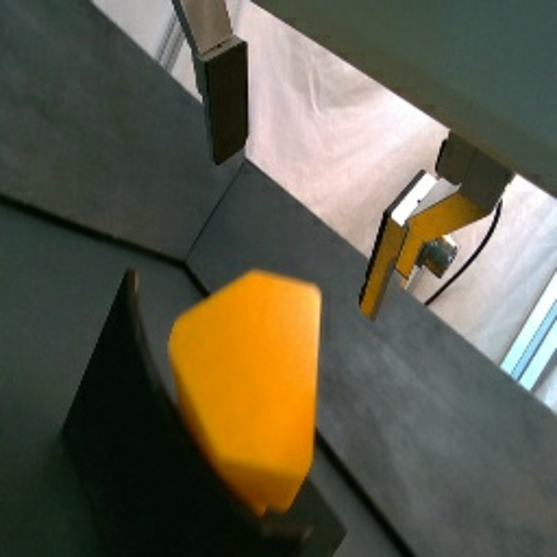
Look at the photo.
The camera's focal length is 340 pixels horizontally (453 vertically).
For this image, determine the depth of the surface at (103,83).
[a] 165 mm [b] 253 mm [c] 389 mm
[c] 389 mm

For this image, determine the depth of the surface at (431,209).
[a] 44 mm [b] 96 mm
[b] 96 mm

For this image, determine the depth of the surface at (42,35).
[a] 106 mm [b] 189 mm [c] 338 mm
[c] 338 mm

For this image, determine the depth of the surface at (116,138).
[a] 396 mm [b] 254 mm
[a] 396 mm

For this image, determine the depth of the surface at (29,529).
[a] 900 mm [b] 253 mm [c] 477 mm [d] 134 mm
[d] 134 mm

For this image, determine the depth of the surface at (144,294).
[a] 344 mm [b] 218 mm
[a] 344 mm

